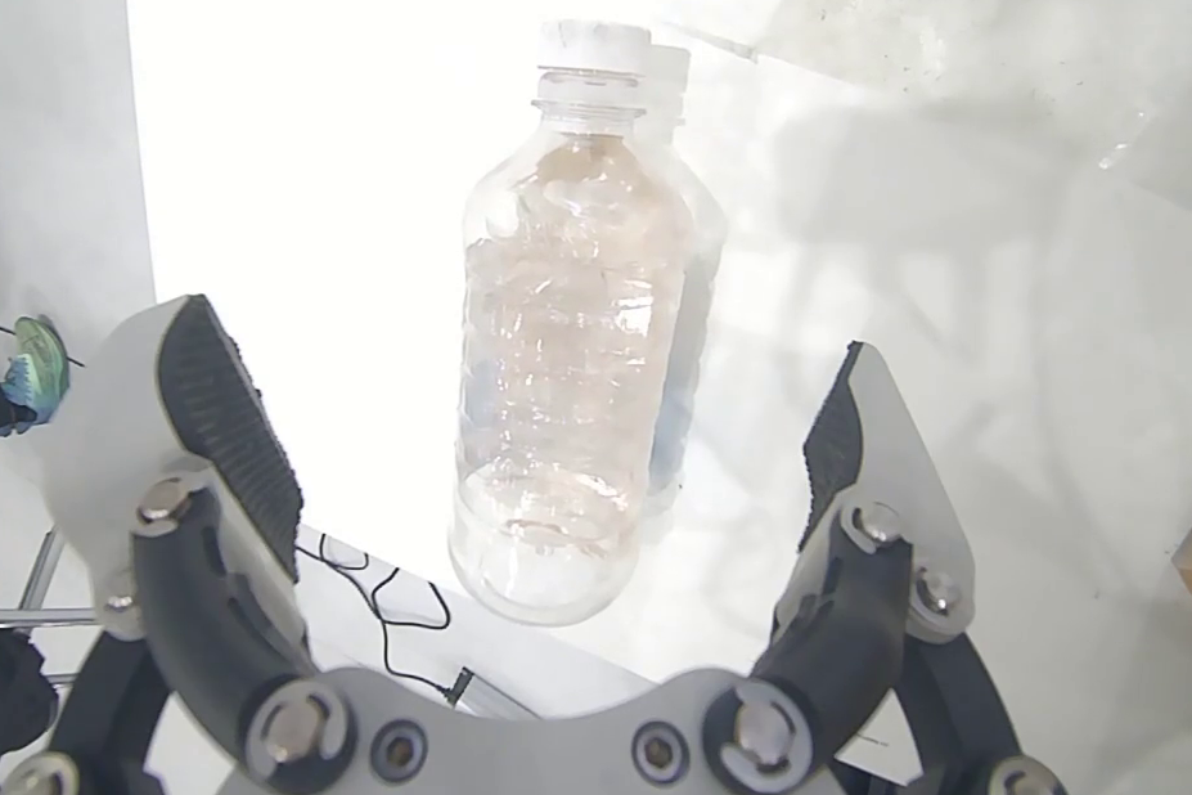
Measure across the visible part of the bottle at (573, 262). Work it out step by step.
True size ≈ 17.3 cm
Opposite edges: (529, 622), (603, 23)
Size in pixels = √((603 - 529)² + (622 - 23)²) = 604 px
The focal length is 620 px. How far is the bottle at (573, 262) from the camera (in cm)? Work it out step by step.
Depth = focal length · true size / size in pixels = 620 · 17.3 / 604 = 17.8 cm
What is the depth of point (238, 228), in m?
0.275
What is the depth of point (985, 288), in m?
0.170
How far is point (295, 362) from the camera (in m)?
0.290
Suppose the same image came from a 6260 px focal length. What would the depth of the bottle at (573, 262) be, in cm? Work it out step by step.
Depth = focal length · true size / size in pixels = 6260 · 17.3 / 604 = 179.3 cm
